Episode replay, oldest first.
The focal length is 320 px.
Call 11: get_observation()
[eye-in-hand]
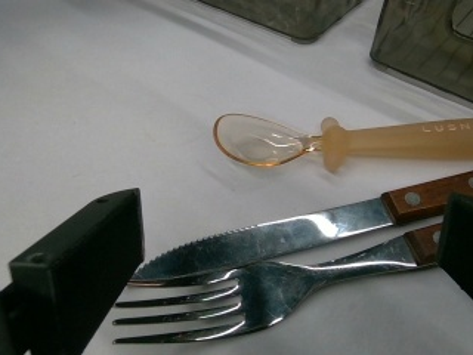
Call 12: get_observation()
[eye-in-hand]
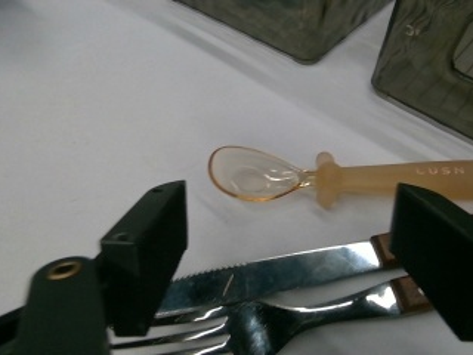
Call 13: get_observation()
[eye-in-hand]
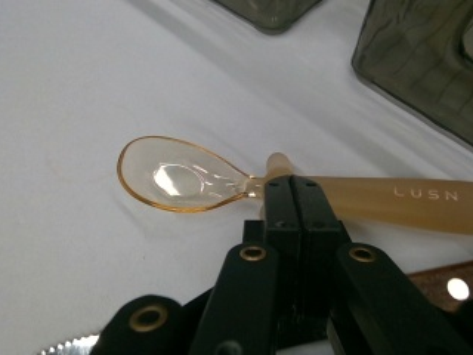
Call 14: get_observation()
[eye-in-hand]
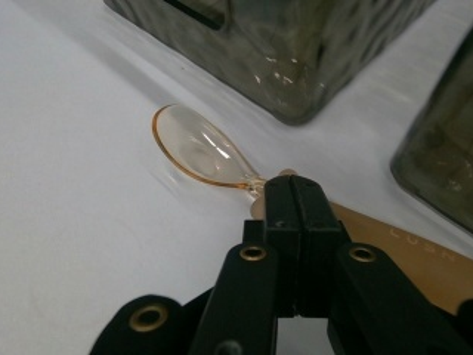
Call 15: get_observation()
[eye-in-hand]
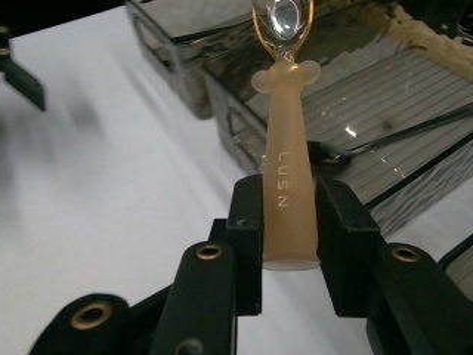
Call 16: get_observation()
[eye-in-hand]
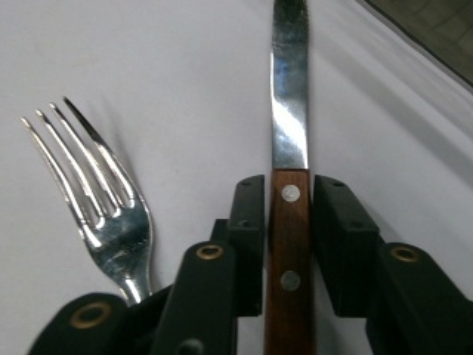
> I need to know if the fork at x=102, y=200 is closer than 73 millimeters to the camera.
No.
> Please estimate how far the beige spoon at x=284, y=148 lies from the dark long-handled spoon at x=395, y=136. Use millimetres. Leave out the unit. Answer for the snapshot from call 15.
197
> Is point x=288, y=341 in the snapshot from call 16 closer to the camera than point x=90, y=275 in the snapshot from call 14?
Yes.
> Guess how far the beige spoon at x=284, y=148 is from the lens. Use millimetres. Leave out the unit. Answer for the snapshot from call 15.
107
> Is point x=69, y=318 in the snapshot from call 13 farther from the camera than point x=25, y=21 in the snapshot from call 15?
No.
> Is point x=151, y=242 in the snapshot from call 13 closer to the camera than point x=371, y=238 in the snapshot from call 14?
No.
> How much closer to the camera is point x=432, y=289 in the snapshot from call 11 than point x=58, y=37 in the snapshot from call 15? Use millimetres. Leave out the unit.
331
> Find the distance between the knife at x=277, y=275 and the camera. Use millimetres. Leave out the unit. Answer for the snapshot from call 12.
129
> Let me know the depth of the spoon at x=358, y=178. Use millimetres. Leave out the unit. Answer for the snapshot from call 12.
142
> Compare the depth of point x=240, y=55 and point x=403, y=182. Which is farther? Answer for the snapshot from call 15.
point x=240, y=55
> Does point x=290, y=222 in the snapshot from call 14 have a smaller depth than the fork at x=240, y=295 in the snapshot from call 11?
Yes.
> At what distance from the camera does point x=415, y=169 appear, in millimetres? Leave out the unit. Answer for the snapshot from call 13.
117
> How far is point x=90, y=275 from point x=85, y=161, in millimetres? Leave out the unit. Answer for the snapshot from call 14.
49
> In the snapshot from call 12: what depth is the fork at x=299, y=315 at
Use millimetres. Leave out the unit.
119
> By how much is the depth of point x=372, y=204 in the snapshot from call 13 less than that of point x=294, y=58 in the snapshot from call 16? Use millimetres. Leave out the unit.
26
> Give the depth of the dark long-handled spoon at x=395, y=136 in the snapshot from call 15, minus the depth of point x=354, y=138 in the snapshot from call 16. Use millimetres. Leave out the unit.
147
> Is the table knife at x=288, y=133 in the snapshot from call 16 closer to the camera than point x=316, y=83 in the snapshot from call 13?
Yes.
